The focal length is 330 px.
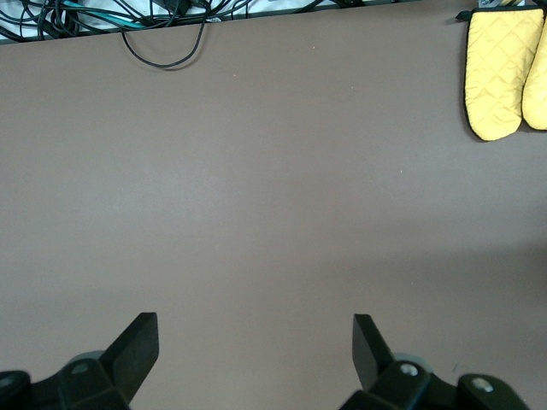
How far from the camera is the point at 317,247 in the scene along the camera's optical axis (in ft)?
2.01

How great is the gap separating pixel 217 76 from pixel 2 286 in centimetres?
57.4

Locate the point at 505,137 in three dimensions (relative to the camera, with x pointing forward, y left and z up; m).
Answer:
(0.601, -0.420, 0.130)

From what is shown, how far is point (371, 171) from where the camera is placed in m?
0.61

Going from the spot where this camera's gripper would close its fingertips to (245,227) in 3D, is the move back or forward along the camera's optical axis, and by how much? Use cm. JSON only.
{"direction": "forward", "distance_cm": 45.1}

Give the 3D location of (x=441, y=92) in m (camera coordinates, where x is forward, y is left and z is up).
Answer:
(0.603, -0.303, 0.213)

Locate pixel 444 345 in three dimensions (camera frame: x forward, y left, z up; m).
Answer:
(0.610, -0.311, -0.254)

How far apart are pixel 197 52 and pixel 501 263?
0.69m

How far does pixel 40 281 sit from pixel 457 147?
823mm

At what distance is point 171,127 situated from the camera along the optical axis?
61.7 cm

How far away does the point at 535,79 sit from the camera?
22.48 inches

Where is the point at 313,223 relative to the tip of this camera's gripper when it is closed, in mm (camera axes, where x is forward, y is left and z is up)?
(447, -79, 35)

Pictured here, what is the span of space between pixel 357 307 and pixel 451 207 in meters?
0.25

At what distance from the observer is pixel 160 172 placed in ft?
2.03

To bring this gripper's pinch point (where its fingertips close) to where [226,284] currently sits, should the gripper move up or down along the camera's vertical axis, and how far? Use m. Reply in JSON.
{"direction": "down", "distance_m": 0.078}

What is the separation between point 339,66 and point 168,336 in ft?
1.96

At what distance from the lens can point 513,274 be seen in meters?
0.60

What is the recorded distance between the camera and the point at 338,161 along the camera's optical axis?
0.61 m

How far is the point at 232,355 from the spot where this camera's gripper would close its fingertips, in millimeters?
508

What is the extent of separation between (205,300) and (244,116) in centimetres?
35.0

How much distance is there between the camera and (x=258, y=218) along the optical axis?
0.61 meters

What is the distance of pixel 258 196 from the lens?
614mm
